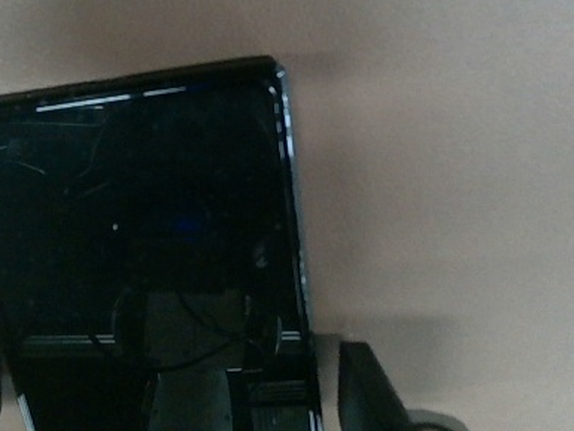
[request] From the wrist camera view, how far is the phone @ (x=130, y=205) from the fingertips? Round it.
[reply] About 7 cm.
